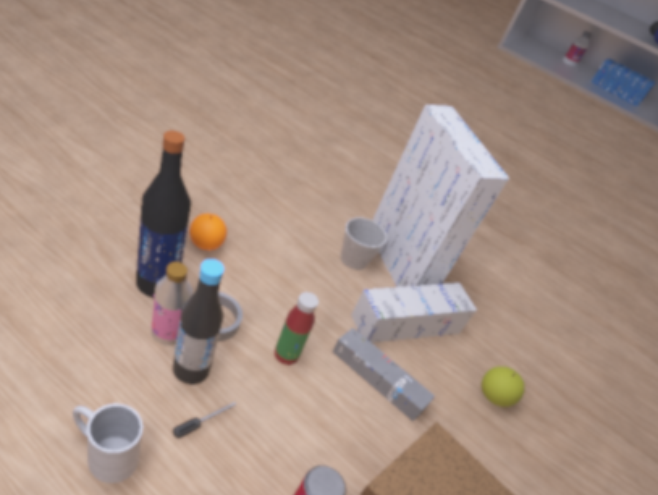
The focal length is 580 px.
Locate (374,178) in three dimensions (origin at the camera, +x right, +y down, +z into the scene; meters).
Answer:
(0.105, -0.163, 1.430)

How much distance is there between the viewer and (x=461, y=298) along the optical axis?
3.576 ft

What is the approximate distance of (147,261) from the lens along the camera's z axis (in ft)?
2.99

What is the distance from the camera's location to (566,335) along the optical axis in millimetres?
1212

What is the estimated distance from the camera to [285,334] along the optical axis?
2.980ft

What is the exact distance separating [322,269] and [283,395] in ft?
1.03

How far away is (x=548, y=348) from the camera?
1.17 metres

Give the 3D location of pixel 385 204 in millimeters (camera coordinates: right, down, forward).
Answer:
(112, -85, 1208)

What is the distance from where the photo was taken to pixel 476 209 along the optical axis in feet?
3.29

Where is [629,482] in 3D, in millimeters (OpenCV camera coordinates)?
(490, 387, 986)

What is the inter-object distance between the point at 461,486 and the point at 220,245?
1.891 feet

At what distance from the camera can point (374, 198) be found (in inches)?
53.98

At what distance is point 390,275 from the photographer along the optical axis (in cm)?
118.9

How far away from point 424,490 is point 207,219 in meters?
0.58

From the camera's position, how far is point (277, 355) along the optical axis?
945 millimetres
